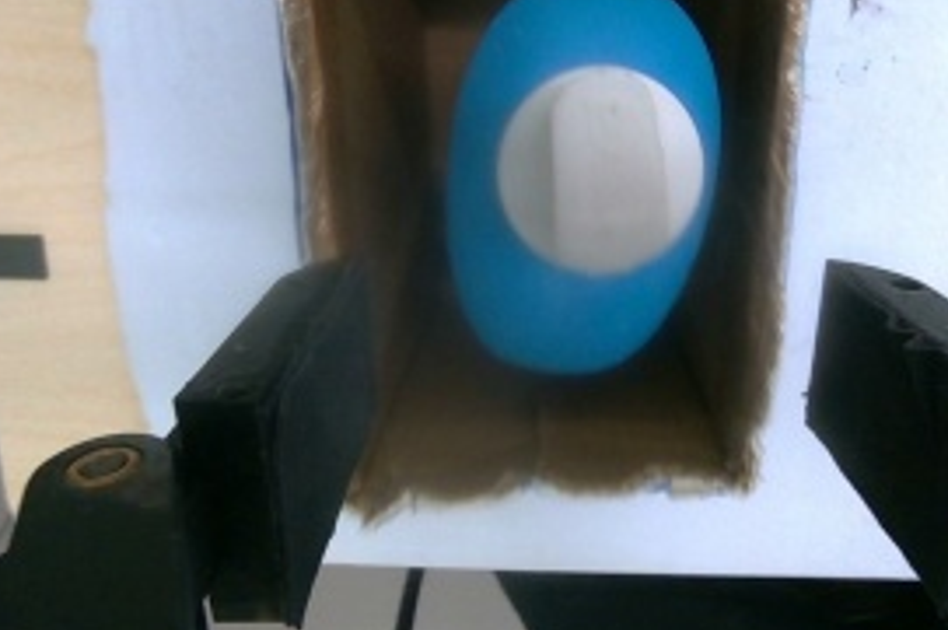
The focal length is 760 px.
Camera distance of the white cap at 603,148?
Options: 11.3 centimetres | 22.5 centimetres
11.3 centimetres
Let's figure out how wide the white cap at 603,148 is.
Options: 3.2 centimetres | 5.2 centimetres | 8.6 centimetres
3.2 centimetres
